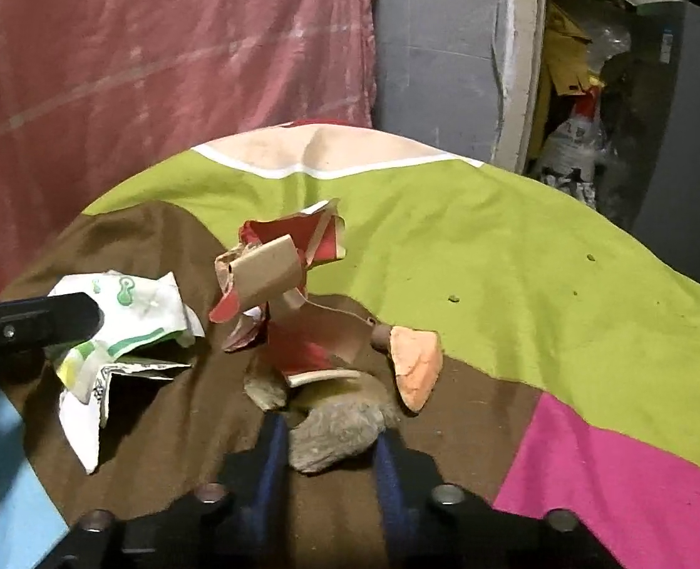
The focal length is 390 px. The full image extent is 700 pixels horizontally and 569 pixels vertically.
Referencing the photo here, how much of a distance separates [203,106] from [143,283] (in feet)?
0.777

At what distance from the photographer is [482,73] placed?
0.521 m

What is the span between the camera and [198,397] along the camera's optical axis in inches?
5.09

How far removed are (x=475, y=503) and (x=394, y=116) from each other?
2.183 feet

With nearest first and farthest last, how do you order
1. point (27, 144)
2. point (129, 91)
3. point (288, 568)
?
1. point (288, 568)
2. point (27, 144)
3. point (129, 91)

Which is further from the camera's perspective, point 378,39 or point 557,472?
point 378,39

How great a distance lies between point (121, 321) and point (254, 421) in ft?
0.202

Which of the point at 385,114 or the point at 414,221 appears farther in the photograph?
the point at 385,114

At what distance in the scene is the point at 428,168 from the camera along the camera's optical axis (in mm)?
264

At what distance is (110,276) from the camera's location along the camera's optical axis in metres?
0.132

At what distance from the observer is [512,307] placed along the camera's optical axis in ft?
0.546

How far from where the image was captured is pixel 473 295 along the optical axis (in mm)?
175

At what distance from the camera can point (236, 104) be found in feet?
1.096

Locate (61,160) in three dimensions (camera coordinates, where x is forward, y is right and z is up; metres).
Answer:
(0.218, -0.213, 0.100)

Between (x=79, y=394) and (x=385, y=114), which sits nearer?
(x=79, y=394)

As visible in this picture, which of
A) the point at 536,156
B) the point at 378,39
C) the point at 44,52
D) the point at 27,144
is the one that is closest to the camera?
the point at 44,52

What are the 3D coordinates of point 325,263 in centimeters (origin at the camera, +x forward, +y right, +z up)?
(19.7, -1.2, 1.1)

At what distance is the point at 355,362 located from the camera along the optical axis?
0.136 metres

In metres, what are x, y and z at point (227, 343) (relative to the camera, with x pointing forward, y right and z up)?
(0.154, -0.051, -0.024)

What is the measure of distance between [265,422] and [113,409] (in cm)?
6.5

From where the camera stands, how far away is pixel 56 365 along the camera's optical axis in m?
0.105

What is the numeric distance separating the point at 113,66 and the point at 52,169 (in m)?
0.090

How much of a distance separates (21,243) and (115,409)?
0.194 m
